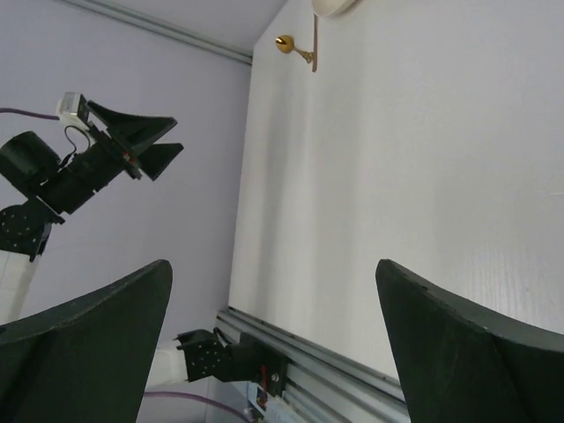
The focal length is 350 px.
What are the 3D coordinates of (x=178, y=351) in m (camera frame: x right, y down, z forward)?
(-0.166, 0.220, 0.552)

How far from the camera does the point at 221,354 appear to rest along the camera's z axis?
57.5cm

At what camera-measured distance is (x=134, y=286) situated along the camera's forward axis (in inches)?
4.31

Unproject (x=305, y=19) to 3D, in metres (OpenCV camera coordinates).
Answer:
(0.046, -0.383, 0.674)

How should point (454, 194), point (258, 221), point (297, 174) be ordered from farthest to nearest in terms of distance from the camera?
point (258, 221) > point (297, 174) > point (454, 194)

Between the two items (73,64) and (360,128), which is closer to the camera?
(360,128)

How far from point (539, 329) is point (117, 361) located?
10.8 cm

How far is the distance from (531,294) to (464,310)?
0.214 metres

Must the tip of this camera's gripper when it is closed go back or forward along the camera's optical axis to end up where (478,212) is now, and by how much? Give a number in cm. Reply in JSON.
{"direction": "forward", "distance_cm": 14.7}

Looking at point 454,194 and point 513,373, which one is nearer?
point 513,373

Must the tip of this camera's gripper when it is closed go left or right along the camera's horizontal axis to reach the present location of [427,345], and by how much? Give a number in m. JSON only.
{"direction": "right", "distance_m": 0.046}

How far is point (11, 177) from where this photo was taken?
1.509 feet

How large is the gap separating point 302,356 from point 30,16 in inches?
37.17

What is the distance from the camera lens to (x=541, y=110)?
0.259m

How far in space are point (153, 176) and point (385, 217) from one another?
390 mm

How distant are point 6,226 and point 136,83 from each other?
55.4 cm

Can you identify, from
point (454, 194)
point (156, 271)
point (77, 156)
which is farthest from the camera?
point (77, 156)

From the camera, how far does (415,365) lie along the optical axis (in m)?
0.108

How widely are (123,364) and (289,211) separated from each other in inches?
20.60

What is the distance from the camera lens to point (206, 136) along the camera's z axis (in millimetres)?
950

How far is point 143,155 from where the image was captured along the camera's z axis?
1.879 feet

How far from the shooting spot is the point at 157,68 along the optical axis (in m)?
0.904

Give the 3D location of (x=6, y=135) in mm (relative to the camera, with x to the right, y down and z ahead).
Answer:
(-606, -174, 751)

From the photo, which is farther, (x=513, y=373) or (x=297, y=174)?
(x=297, y=174)

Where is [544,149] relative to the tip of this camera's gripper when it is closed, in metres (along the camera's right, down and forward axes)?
(0.199, -0.069, 0.105)

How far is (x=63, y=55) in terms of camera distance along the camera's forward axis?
0.810 metres

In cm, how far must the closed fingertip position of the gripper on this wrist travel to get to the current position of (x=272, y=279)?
50.2
